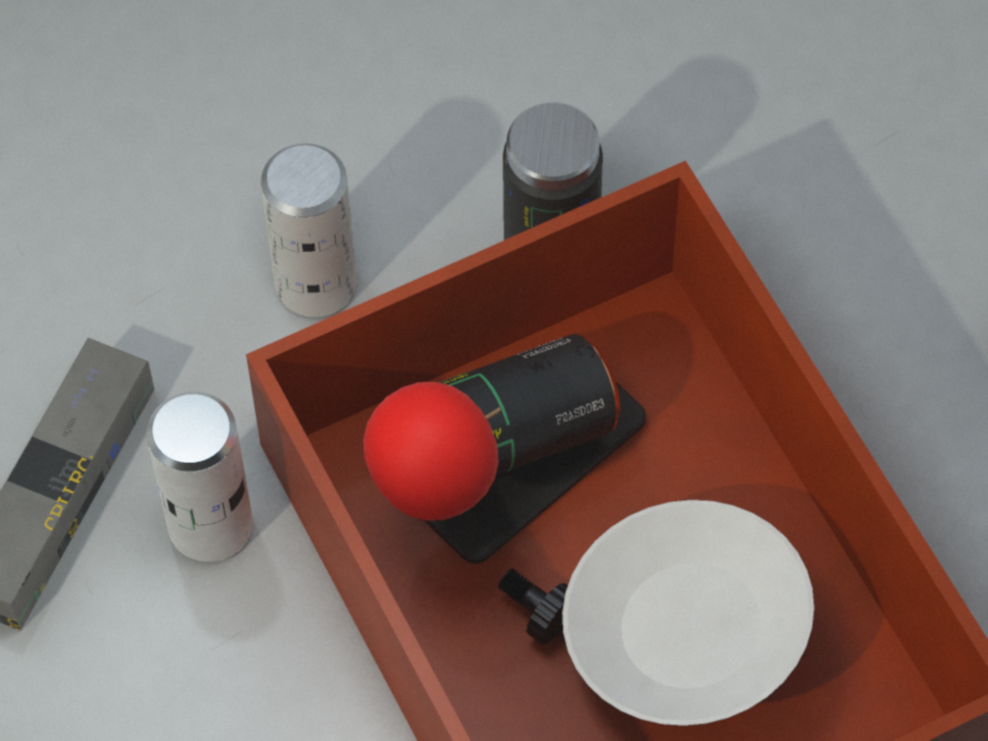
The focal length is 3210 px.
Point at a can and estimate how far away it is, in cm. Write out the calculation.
Position in the image: (200, 476)
Edges: (157, 485), (243, 468)
Apparent size = √((243 − 157)² + (485 − 468)²) = 88 px
True size ≈ 5.2 cm
Depth = focal length × true size ÷ apparent size = 3210 × 5.2 ÷ 88 = 189.7 cm
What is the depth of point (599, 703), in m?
1.945
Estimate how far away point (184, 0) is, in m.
2.195
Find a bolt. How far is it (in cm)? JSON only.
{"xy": [536, 605], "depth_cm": 194.8}
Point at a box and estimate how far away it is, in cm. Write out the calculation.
Position in the image: (65, 469)
Edges: (18, 460), (91, 501)
Apparent size = √((91 − 18)² + (501 − 460)²) = 84 px
True size ≈ 5.3 cm
Depth = focal length × true size ÷ apparent size = 3210 × 5.3 ÷ 84 = 202.5 cm
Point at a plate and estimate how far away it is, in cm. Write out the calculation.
Position in the image: (688, 612)
Edges: (566, 643), (809, 582)
Apparent size = √((809 − 566)² + (643 − 582)²) = 251 px
True size ≈ 15.0 cm
Depth = focal length × true size ÷ apparent size = 3210 × 15.0 ÷ 251 = 191.8 cm
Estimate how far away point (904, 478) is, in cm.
201.9
